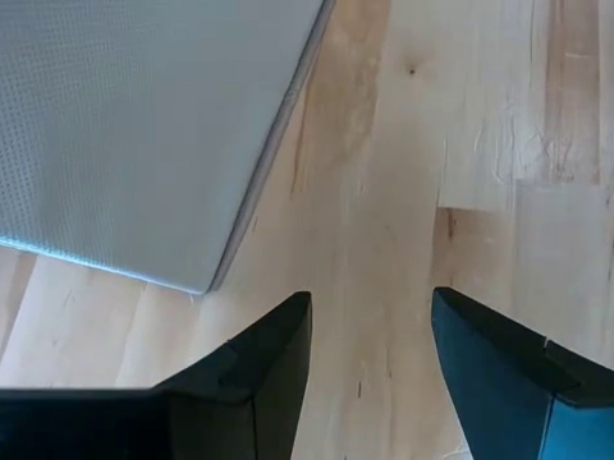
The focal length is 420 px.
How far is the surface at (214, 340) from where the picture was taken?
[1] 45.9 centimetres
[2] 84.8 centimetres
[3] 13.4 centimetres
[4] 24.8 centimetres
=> 4
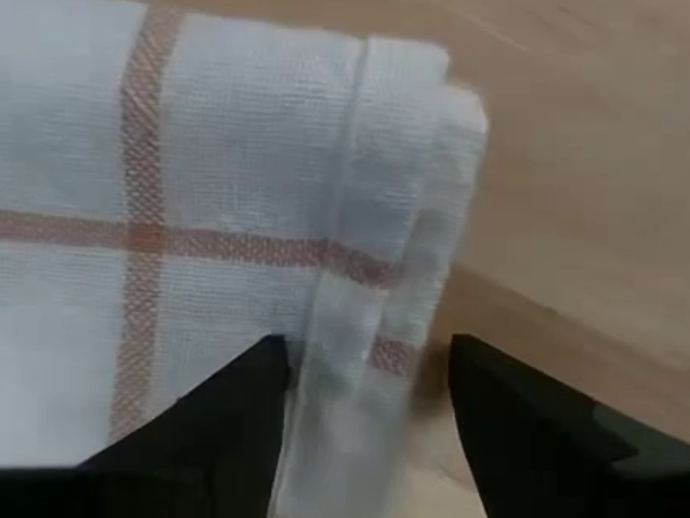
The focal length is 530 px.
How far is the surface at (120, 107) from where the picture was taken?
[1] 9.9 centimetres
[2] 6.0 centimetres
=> 1
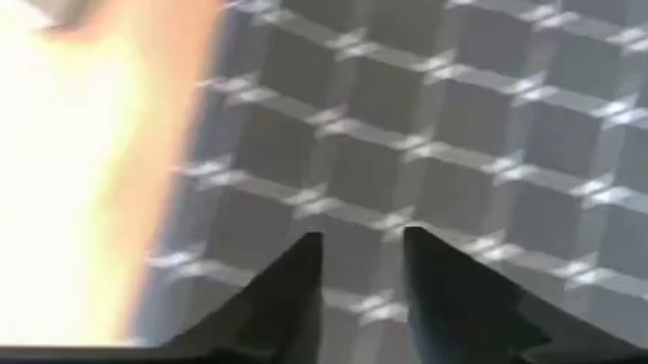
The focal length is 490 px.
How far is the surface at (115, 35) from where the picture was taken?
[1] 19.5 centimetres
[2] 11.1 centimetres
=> 1
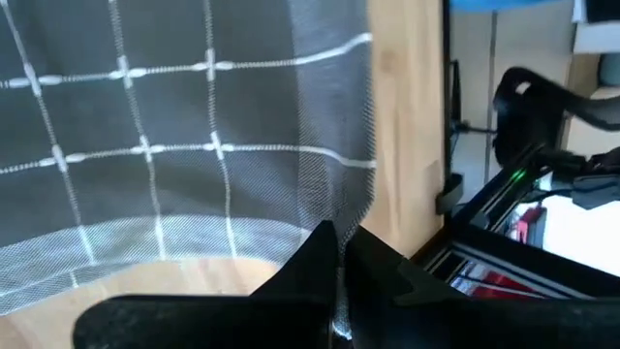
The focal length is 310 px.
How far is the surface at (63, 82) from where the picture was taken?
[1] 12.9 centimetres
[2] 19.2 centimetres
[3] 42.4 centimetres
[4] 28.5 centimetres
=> 1
